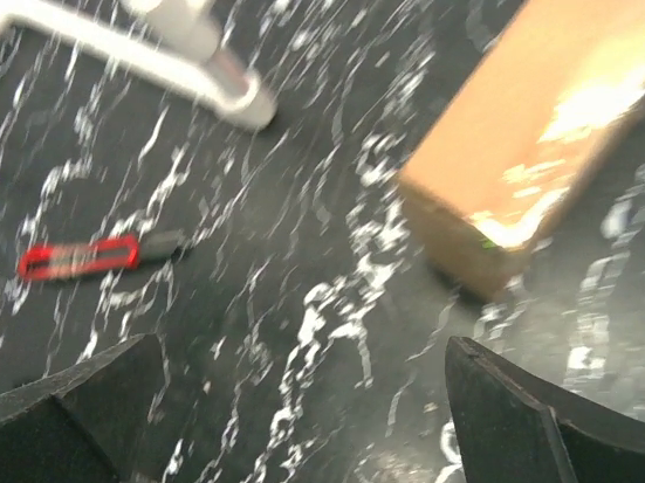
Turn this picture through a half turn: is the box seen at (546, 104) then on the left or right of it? left
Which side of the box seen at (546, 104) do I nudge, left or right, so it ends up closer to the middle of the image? right
